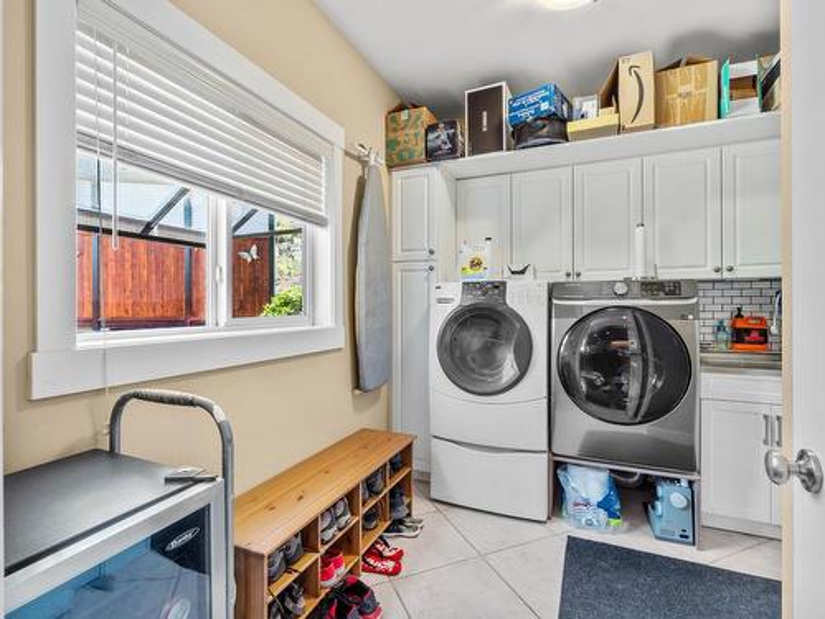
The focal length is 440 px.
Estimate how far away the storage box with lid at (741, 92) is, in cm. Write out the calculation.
Edge pixels: (727, 59), (727, 117)
Physical size ≈ 30.1 cm
Apparent size = 117 − 59 = 58 px
Depth = focal length × physical size ÷ apparent size = 440 × 30.1 ÷ 58 = 228.3 cm
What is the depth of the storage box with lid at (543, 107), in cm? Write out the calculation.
Edge pixels: (507, 114), (571, 105)
Physical size ≈ 37.1 cm
Apparent size = √((571 − 507)² + (114 − 105)²) = 65 px
Depth = focal length × physical size ÷ apparent size = 440 × 37.1 ÷ 65 = 251.1 cm
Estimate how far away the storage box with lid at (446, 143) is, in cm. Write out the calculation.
Edge pixels: (444, 120), (444, 160)
Physical size ≈ 25.1 cm
Apparent size = 160 − 120 = 40 px
Depth = focal length × physical size ÷ apparent size = 440 × 25.1 ÷ 40 = 276.1 cm
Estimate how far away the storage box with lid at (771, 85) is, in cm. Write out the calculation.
Edge pixels: (770, 56), (767, 111)
Physical size ≈ 27.6 cm
Apparent size = √((770 − 767)² + (111 − 56)²) = 55 px
Depth = focal length × physical size ÷ apparent size = 440 × 27.6 ÷ 55 = 220.8 cm
